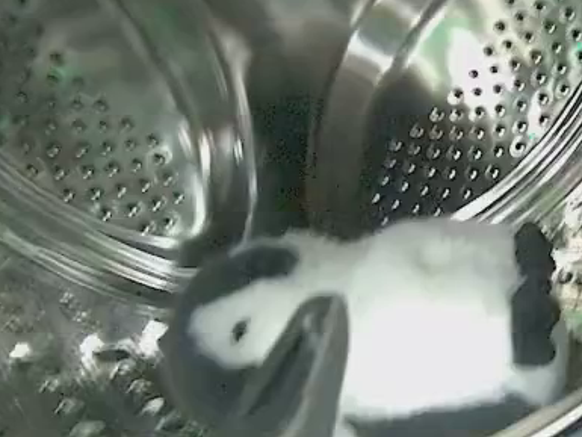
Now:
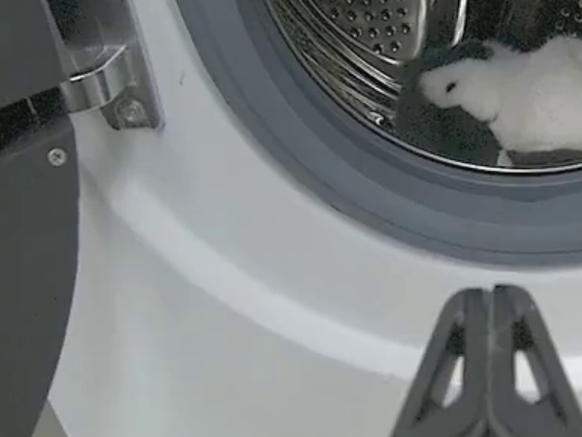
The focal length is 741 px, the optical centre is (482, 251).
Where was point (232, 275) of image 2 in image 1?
out of view
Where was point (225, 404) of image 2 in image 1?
out of view
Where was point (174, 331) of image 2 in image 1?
out of view
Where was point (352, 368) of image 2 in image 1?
out of view
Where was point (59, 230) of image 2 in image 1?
out of view
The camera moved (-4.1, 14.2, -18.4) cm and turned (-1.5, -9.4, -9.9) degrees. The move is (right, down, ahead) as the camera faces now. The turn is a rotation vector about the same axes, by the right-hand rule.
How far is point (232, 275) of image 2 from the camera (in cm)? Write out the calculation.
In image 1: out of view, so can't triangulate
Depth by eye ≈ 42.1 cm
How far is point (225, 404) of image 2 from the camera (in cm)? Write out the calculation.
In image 1: out of view, so can't triangulate
Depth by eye ≈ 46.1 cm
